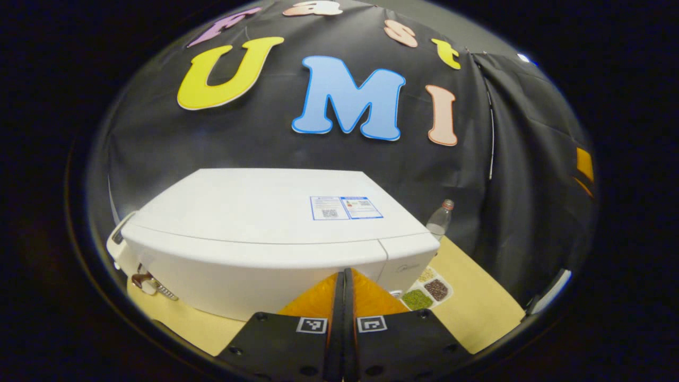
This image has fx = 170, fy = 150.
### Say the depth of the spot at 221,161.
Its depth is about 39.9 cm.

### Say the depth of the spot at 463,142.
Its depth is about 58.1 cm.

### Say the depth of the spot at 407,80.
Its depth is about 44.8 cm.

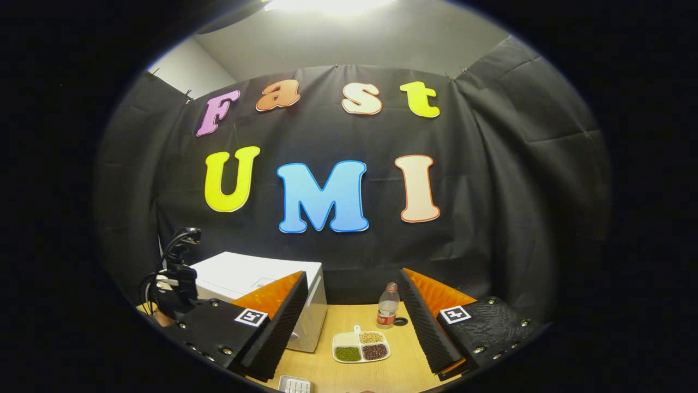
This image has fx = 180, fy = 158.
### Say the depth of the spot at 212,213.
Its depth is about 58.8 cm.

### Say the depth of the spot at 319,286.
Its depth is about 46.1 cm.

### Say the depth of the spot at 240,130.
Its depth is about 62.1 cm.

